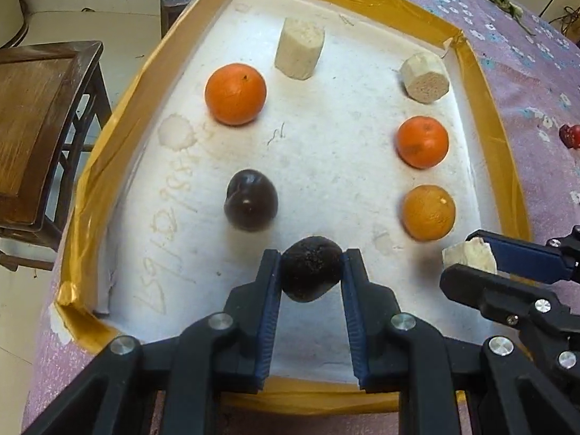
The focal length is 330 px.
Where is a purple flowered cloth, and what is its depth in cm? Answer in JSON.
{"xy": [554, 75], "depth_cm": 44.0}
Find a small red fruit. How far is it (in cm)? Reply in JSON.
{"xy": [573, 136], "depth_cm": 30.6}
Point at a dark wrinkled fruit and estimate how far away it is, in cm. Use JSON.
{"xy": [311, 268], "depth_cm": 11.4}
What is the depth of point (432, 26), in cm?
29.1
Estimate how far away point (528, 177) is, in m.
0.254
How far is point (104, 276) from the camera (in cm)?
11.4
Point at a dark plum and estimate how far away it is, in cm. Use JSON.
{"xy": [251, 200], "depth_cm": 14.3}
